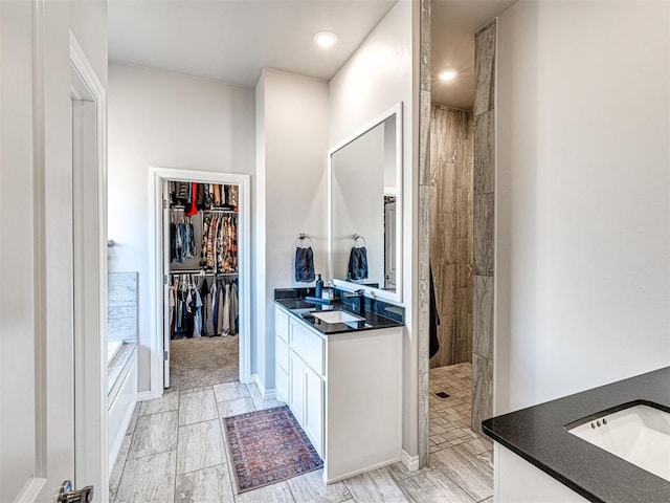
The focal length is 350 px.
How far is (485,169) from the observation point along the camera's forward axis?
236cm

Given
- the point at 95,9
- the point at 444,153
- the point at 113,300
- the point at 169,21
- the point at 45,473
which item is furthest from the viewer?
the point at 444,153

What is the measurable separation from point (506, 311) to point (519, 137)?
1088 millimetres

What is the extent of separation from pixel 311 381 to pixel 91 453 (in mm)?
1160

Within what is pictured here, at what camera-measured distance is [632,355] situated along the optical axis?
5.12 ft

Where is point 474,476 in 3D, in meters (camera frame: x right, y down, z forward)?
(0.81, 1.29, 2.01)

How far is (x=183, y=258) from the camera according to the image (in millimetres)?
4938

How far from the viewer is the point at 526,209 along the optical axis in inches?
82.5

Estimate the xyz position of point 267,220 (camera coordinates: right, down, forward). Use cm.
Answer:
(-59, -27, 305)

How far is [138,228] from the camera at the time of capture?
3035 millimetres

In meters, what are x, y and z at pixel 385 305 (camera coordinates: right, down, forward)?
(0.34, 0.36, 2.35)

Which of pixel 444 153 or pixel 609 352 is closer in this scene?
pixel 609 352

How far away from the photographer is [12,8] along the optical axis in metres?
0.53

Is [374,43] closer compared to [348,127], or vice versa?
[374,43]

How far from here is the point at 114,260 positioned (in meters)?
2.97

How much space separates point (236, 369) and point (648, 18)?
13.1 ft

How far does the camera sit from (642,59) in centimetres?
153

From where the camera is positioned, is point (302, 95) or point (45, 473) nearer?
point (45, 473)

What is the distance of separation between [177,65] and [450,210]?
291 cm

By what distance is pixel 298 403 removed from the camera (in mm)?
2463

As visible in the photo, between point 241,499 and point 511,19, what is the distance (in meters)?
3.21

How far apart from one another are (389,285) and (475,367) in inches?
34.0

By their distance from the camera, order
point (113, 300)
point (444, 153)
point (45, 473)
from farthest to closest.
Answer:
point (444, 153) → point (113, 300) → point (45, 473)
